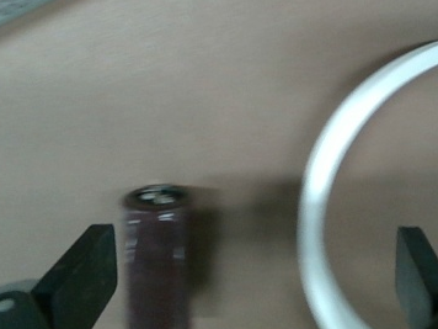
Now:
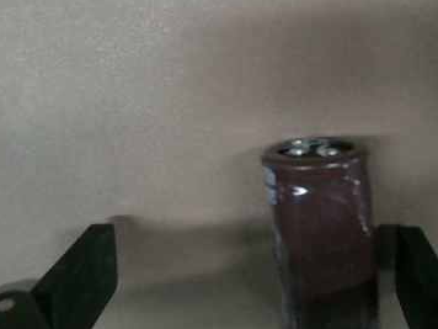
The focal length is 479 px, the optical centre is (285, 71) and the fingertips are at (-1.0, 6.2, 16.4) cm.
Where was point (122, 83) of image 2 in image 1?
[41, 138]
